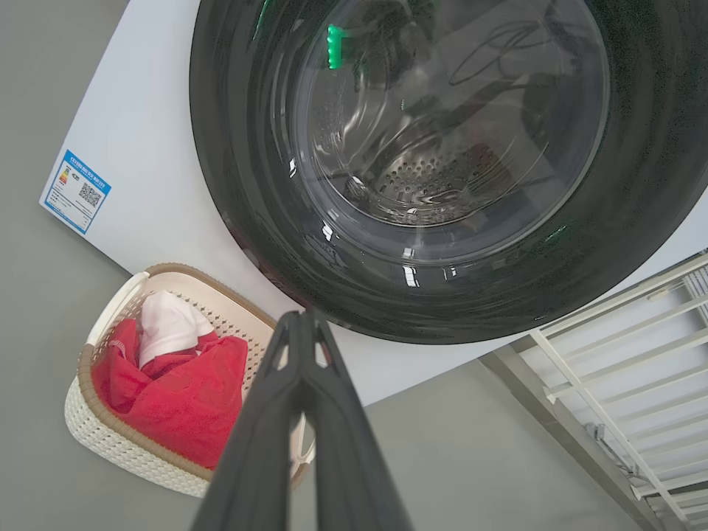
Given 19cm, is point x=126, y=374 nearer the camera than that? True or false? false
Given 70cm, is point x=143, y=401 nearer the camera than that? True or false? true
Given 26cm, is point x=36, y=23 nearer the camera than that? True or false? false
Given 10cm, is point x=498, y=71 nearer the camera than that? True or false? false
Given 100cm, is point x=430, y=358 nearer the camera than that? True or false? true
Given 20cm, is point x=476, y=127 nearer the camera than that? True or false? false
